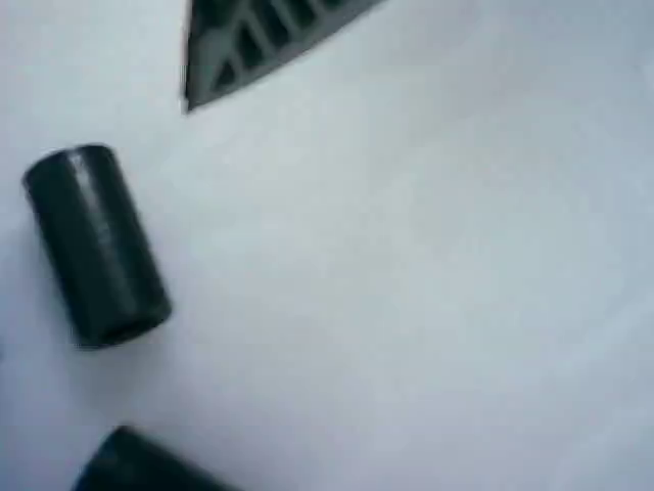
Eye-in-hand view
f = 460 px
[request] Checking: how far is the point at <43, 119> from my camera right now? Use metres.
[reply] 0.192
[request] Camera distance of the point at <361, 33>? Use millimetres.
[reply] 195
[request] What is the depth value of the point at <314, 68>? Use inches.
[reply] 7.8
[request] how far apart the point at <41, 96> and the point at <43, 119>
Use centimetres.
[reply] 0.9
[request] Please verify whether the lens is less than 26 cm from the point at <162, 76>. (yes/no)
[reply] yes
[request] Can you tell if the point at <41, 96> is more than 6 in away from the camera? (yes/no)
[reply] yes
